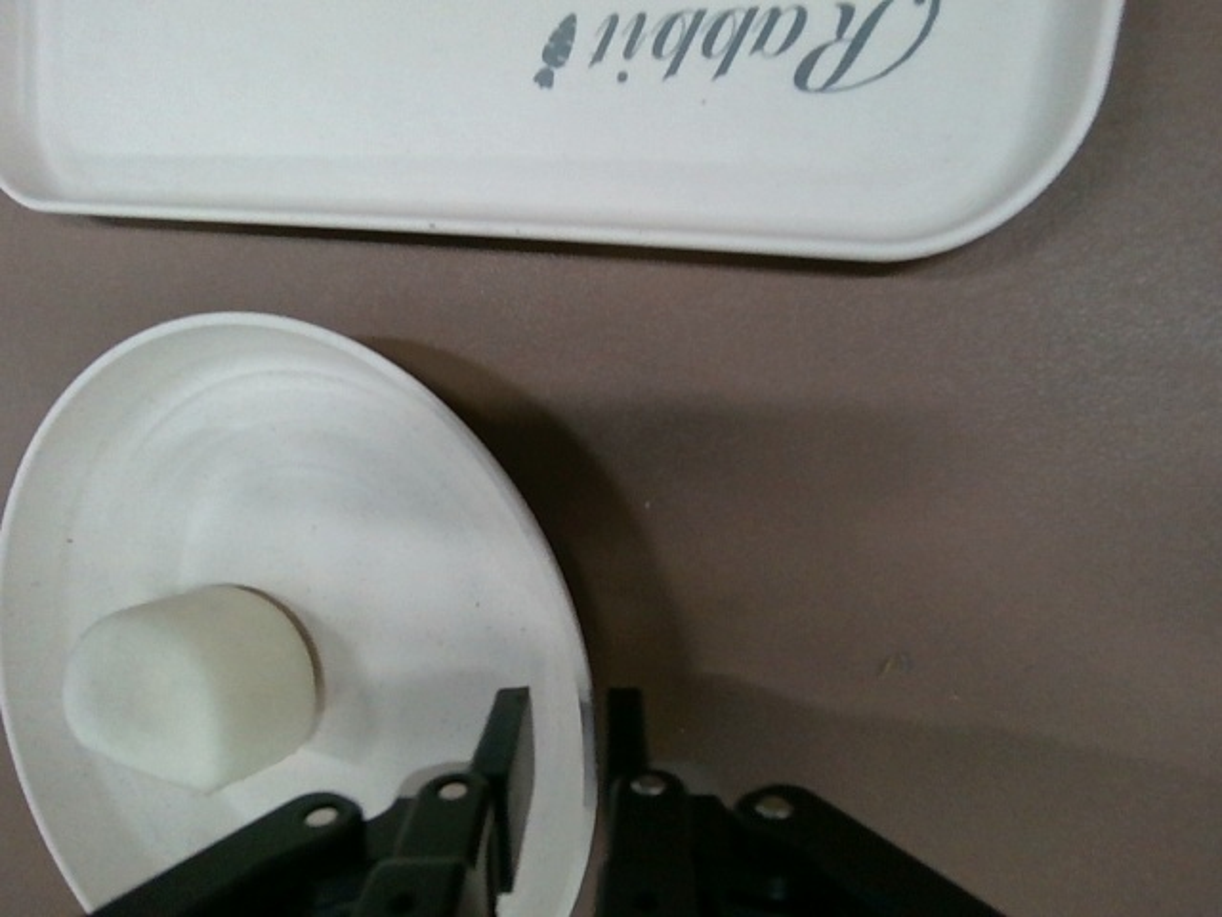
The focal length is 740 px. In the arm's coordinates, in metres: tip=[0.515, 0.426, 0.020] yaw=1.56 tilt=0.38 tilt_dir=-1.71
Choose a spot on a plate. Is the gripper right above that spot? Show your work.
Plate: at (252, 449)
Where the gripper would land: (578, 719)
Gap right in the picture: about -0.101 m
Gap up in the picture: about 0.062 m
Picture right, in the arm's axes = (cos(yaw), sin(yaw)) = (cos(1.56), sin(1.56)) = (0.011, 1.000)
Picture up, in the arm's axes = (-sin(yaw), cos(yaw)) = (-1.000, 0.011)
Move = gap right * picture right + gap up * picture up = -0.101 * (0.011, 1.000) + 0.062 * (-1.000, 0.011) = (-0.063, -0.100) m
New position = tip + move = (0.515, 0.426) + (-0.063, -0.100) = (0.452, 0.326) m
Length of the move = sqrt((-0.063)^2 + (-0.100)^2) = 0.118 m
Lined up (within 0.02 m)? 0.118 >= 0.02, so no
